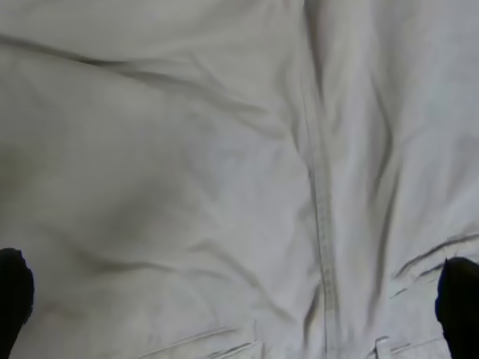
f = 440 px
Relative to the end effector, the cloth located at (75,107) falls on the left.
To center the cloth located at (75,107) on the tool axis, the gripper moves 4.1 inches left and 1.8 inches down.
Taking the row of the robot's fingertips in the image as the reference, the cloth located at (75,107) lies above it.
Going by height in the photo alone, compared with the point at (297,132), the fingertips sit lower.
